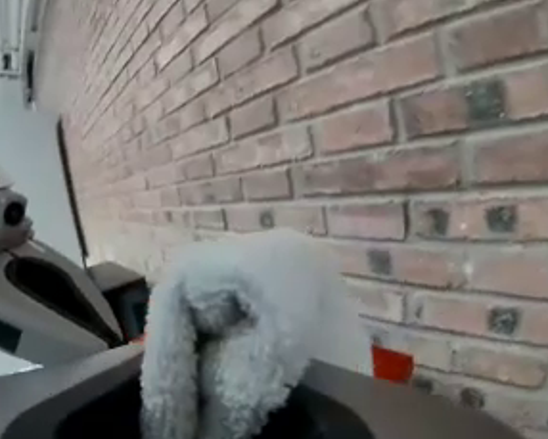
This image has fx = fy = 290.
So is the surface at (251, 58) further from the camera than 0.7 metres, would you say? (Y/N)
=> N
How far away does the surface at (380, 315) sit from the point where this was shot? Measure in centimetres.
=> 42.4 centimetres
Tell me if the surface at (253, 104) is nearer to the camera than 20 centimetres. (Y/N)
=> N
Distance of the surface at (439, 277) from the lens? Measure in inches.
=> 13.9 inches
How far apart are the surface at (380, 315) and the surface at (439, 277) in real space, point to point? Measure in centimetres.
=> 10.9 centimetres
